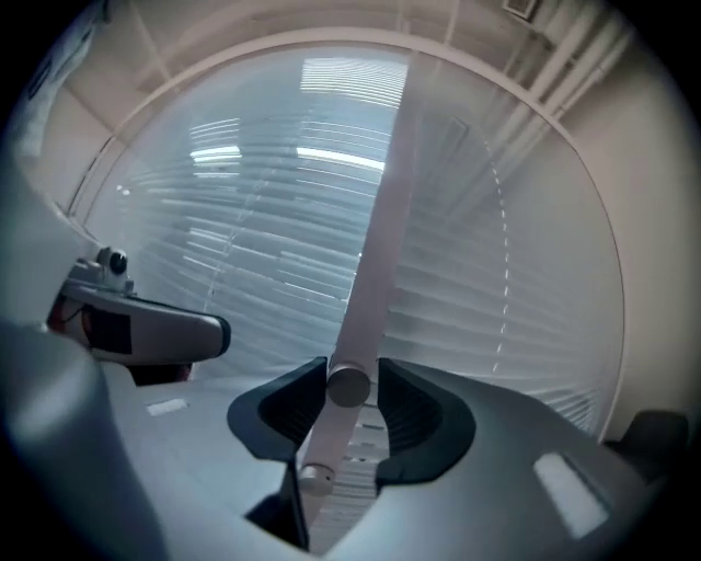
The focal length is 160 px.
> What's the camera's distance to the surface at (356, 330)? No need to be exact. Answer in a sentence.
Relative to the camera, the surface at (356, 330) sits at a depth of 12 centimeters.
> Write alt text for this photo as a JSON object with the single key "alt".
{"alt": "Fisheye view of black gripper jaws in front of slatted blinds and a pale bar"}
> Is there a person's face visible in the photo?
No, there isn't.
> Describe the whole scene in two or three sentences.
A wide, fisheye view looks past a gripper's black jaws toward slatted blinds behind a glossy, reflective surface. A pale bar with two round metallic pieces runs up the middle, and a light-coloured device with a dark rounded tip sits at the left. Pipes run along the ceiling at the upper right.
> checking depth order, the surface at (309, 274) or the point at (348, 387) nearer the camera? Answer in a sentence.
Of the surface at (309, 274) and the point at (348, 387), the lower depth value goes to the point at (348, 387).
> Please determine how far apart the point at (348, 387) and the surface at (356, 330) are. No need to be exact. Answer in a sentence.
A straight line from the point at (348, 387) to the surface at (356, 330) would be 4 centimeters long.
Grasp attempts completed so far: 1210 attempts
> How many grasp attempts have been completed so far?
So far, 1210 attempts have been completed.
